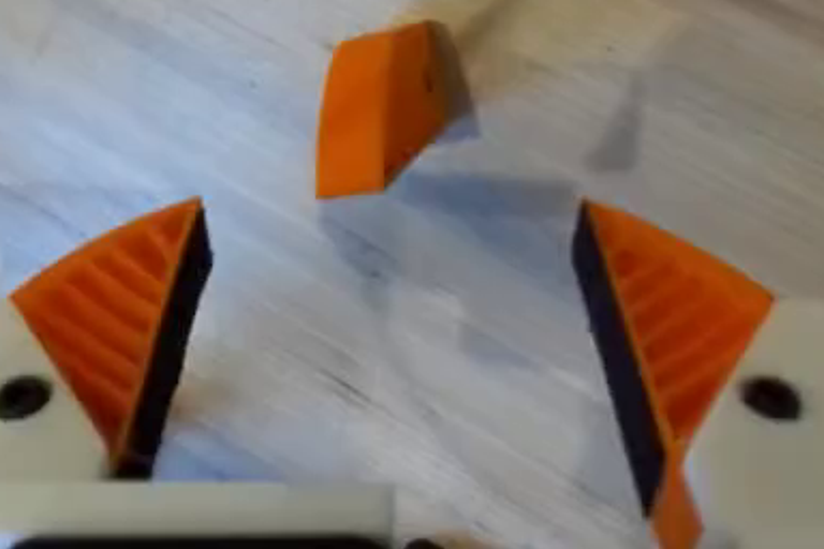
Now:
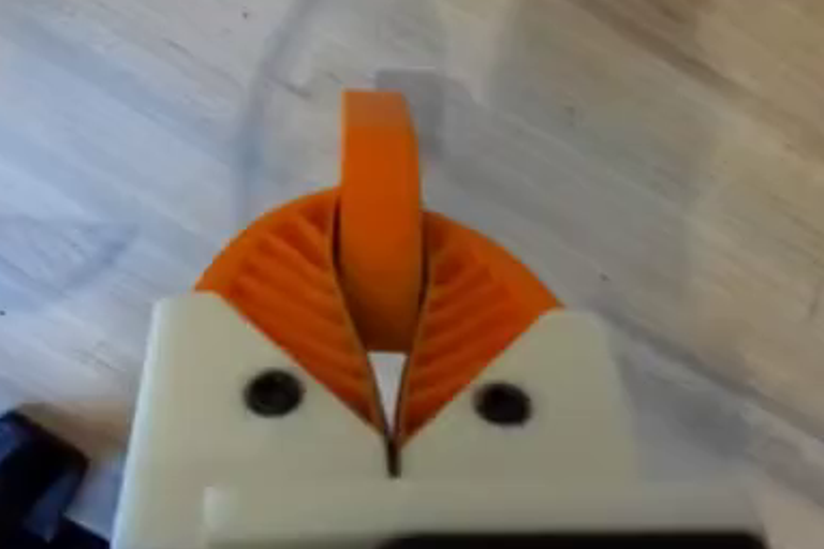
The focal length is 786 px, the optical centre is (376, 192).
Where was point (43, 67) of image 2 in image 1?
[107, 44]
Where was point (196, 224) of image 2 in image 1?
[246, 190]
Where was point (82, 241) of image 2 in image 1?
[145, 211]
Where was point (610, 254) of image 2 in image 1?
[663, 204]
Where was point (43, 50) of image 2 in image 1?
[107, 28]
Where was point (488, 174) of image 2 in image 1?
[526, 124]
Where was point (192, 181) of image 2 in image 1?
[240, 147]
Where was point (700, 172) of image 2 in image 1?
[755, 109]
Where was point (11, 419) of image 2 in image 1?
hidden
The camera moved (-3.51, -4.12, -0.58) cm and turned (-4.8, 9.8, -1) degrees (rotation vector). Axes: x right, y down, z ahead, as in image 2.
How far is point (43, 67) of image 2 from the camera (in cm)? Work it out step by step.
Match in image 1: (107, 44)
Lens distortion: small
Without the rotation = (107, 44) rotated by (4.8, -9.8, 1) degrees = (-58, -47)
Parallax in y = -47 - 67 = -114 px
Pixels from centre = -47 - 192 = -239 px
Depth = (focal length × move down - pixels from centre × move ahead) / parallax = (786 × (-4.12) - (-239) × (-0.58)) / (-114) = (-3238.32 - 138.62) / (-114) = -3376.94 / (-114) = 29.6 cm
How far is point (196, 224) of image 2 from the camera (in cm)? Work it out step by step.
Match in image 1: (246, 190)
Lens distortion: small
Without the rotation = (246, 190) rotated by (4.8, -9.8, 1) degrees = (102, 119)
Parallax in y = 119 - 224 = -105 px
Pixels from centre = 119 - 192 = -73 px
Depth = (focal length × move down - pixels from centre × move ahead) / parallax = (786 × (-4.12) - (-73) × (-0.58)) / (-105) = (-3238.32 - 42.34) / (-105) = -3280.66 / (-105) = 31.2 cm
